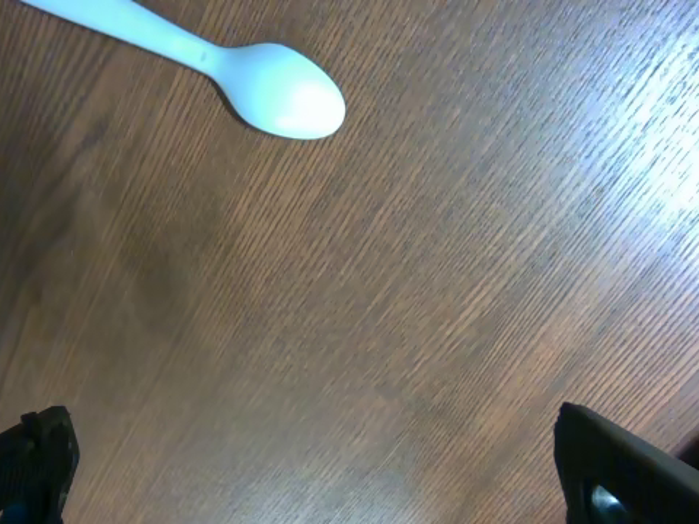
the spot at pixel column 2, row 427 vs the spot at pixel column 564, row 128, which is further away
I think the spot at pixel column 2, row 427.
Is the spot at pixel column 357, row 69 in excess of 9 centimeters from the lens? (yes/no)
Yes.
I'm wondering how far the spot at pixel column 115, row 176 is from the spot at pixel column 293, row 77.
approx 9.4 centimeters
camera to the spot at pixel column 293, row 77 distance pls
The spot at pixel column 293, row 77 sits about 18.7 centimeters away.
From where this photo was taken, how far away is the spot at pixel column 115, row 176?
The spot at pixel column 115, row 176 sits about 20.8 centimeters away.
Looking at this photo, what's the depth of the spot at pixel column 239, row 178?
It's roughly 20.8 centimeters from the lens.
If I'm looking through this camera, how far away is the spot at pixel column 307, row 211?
I'd estimate 21.2 centimeters.
